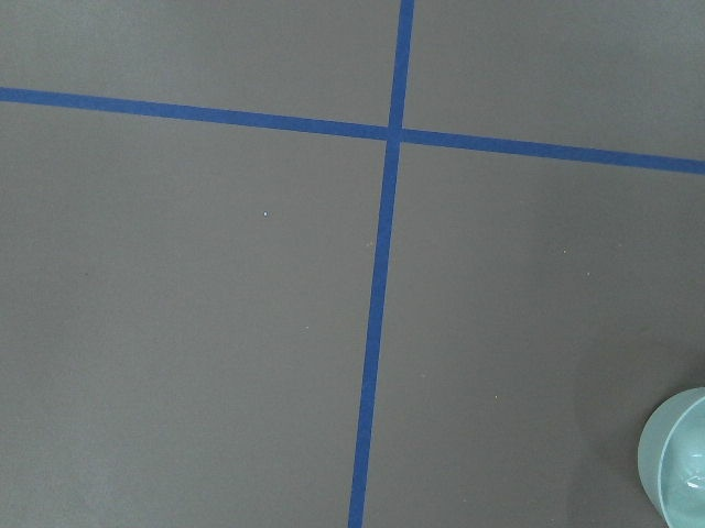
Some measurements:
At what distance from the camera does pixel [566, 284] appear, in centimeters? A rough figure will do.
37 cm

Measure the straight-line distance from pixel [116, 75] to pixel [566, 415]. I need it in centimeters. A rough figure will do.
41 cm

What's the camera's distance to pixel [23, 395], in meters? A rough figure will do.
0.36 m

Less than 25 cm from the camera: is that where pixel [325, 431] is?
No

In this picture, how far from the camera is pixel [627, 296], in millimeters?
368 mm

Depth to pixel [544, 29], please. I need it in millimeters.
372 mm

